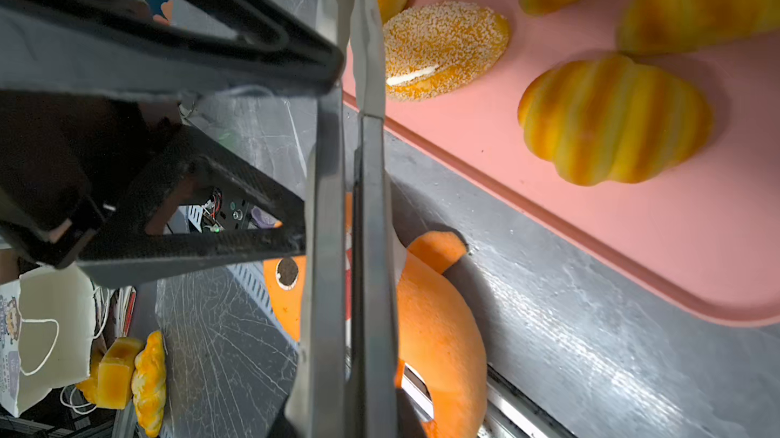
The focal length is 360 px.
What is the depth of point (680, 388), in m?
0.21
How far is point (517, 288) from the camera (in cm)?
26.8
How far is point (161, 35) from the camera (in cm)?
7.6
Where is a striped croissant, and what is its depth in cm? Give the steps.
Location: (615, 121)
Edge pixels: (605, 58), (626, 182)
Apparent size = sqrt((626 - 605)^2 + (182 - 58)^2) = 126 px
True size ≈ 6.5 cm
Distance from the camera = focal length * true size / apparent size = 360 * 6.5 / 126 = 18.6 cm
